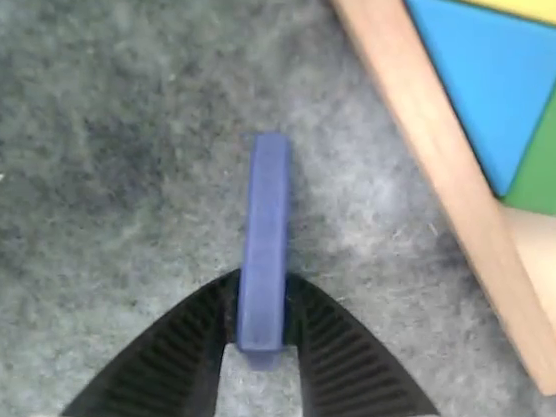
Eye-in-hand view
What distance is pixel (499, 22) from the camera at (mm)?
92 mm
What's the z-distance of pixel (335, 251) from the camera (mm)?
117 mm
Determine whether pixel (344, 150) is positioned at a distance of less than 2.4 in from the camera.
no
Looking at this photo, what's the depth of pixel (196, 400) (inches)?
3.4 in
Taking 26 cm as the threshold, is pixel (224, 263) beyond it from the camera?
no
